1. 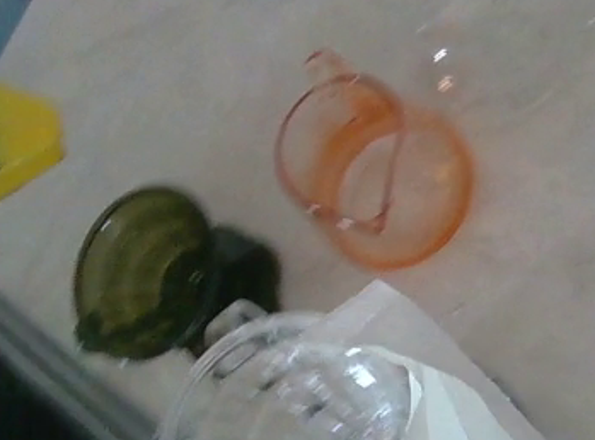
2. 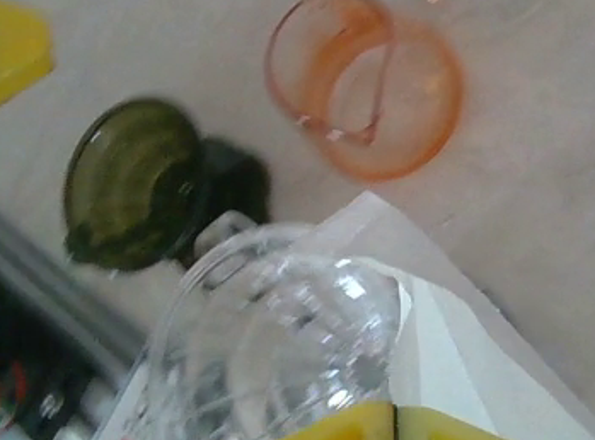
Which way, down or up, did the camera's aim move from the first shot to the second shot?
down
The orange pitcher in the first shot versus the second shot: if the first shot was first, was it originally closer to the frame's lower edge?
yes
